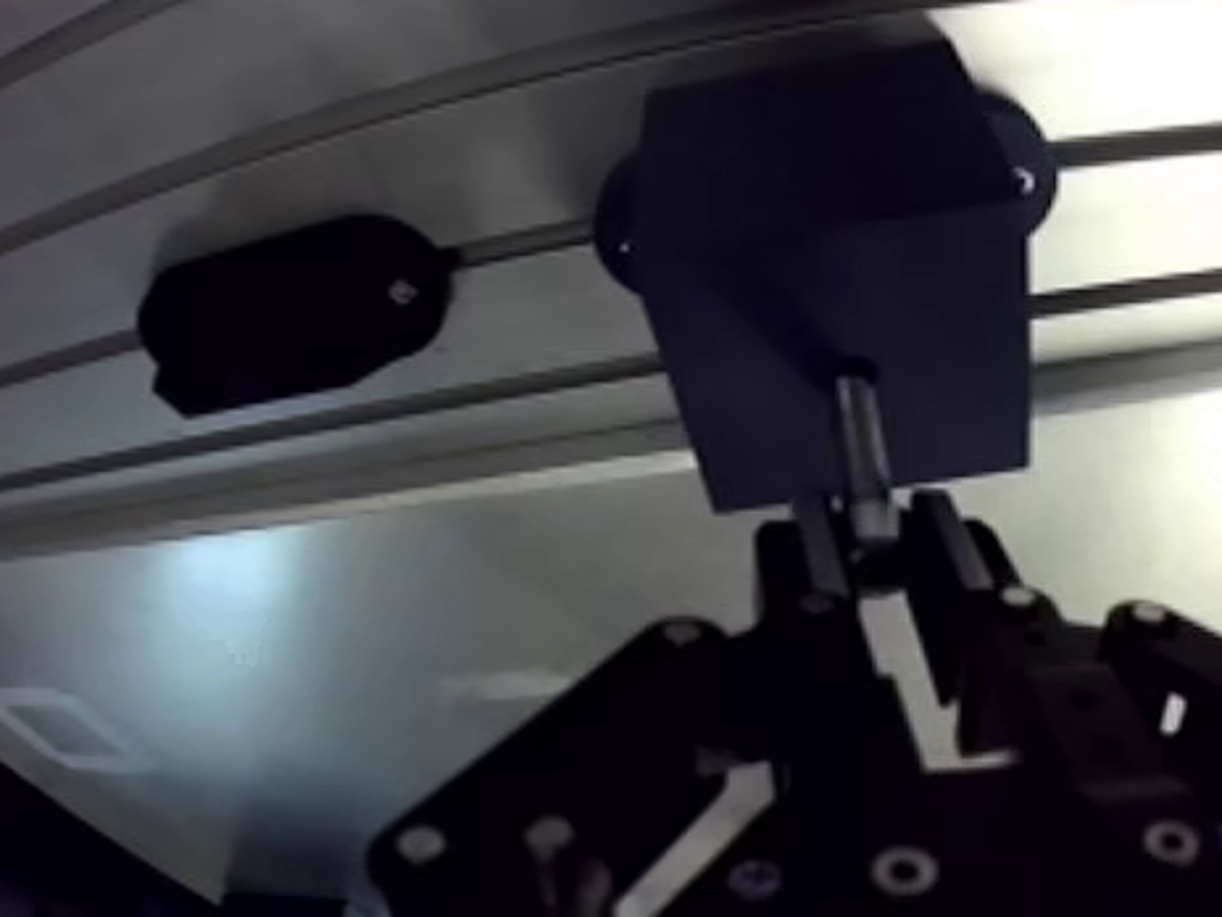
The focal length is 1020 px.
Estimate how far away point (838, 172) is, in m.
0.20
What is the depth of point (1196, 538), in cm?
33.6
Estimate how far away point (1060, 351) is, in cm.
28.9
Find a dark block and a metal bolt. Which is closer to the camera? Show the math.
Dark block: at (836, 222), depth: about 18.5 cm
Metal bolt: at (904, 868), depth: about 8.0 cm
Compare the depths: 8.0 < 18.5
Closer: metal bolt
